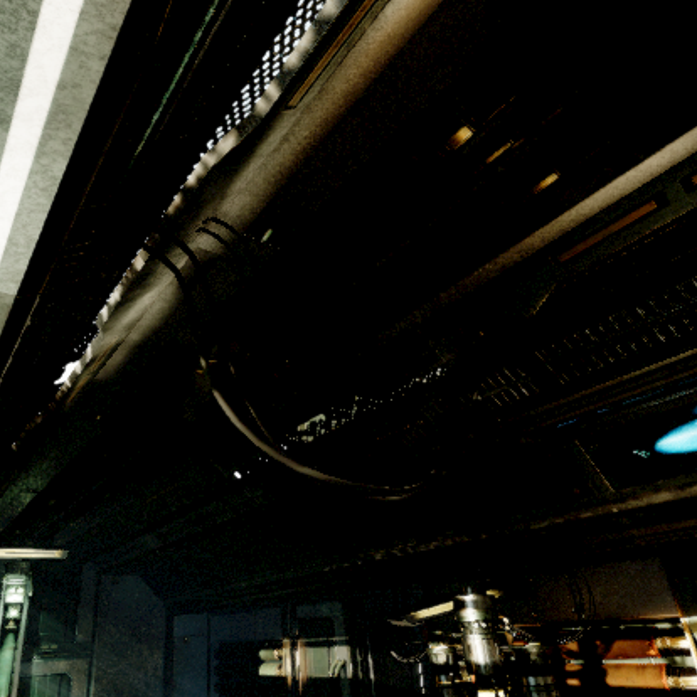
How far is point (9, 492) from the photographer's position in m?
7.24

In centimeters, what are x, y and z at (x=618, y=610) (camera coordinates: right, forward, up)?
(291, 599, -288)

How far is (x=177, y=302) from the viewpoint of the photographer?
3.64 meters

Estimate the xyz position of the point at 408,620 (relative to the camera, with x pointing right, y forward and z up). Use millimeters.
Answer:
(800, 7320, -3788)

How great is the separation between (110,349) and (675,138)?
3.74 meters

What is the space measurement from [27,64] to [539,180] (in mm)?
2548

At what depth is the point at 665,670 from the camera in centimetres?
562

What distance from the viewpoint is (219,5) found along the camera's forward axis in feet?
5.18

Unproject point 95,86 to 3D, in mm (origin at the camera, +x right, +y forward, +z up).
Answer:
(-738, 1548, 750)

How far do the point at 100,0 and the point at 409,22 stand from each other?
49.8 inches

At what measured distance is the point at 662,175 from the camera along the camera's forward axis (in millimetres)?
3142

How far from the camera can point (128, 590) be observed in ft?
38.1

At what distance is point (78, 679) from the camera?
10.2 meters

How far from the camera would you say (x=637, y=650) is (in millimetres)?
5826

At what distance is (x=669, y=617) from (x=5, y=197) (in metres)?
6.71

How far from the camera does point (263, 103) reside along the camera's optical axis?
7.44 feet

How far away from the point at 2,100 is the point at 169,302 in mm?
2140
